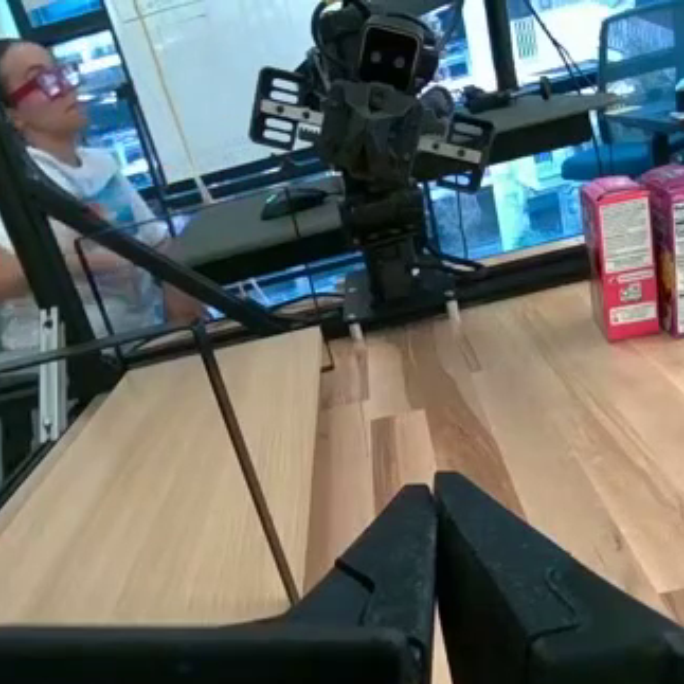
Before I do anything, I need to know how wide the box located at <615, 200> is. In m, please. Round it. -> 0.05 m
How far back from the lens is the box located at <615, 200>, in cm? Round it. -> 54 cm
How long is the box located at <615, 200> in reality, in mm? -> 132 mm
